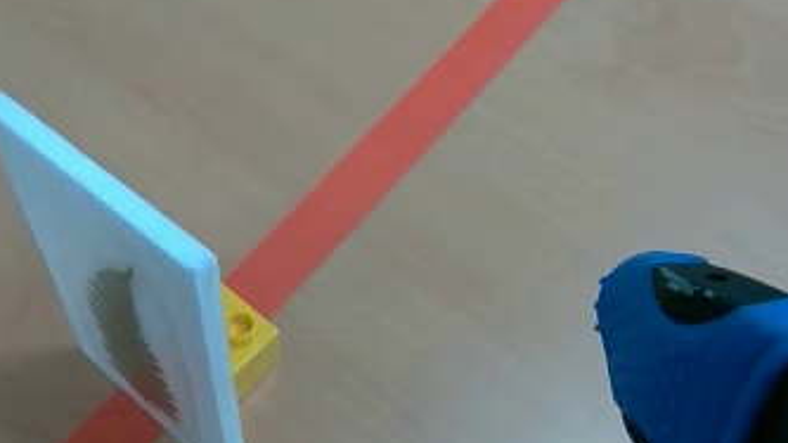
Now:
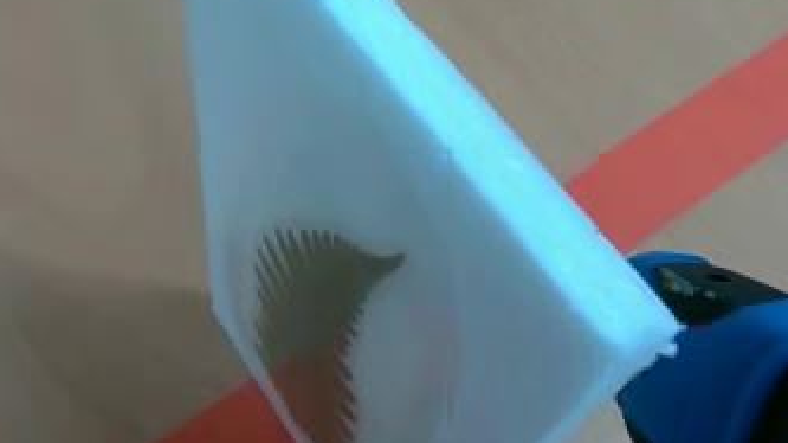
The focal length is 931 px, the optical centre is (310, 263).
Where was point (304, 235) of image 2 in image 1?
[99, 275]
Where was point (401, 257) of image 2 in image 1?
[131, 267]
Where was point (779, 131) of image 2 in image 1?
[417, 150]
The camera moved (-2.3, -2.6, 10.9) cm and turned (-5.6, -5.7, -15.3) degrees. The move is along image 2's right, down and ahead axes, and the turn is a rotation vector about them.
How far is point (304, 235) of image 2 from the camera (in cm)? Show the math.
In image 1: (99, 275)
Lens distortion: small
Corrected for the turn = (99, 275) rotated by (5.6, 5.7, 15.3) degrees = (209, 142)
Shift in x = 209 − 304 = -95 px
Pixels from centre = 209 − 310 = -101 px
Depth = (focal length × move right − pixels from centre × move ahead) / shift = (931 × (-2.3) − (-101) × 10.9) / (-95) = (-2141.3 − (-1100.9)) / (-95) = -1040.4 / (-95) = 11.0 cm
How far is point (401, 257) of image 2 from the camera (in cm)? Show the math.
In image 1: (131, 267)
Lens distortion: small
Corrected for the turn = (131, 267) rotated by (5.6, 5.7, 15.3) degrees = (241, 142)
Shift in x = 241 − 401 = -160 px
Pixels from centre = 241 − 310 = -69 px
Depth = (focal length × move right − pixels from centre × move ahead) / shift = (931 × (-2.3) − (-69) × 10.9) / (-160) = (-2141.3 − (-752.1)) / (-160) = -1389.2 / (-160) = 8.7 cm
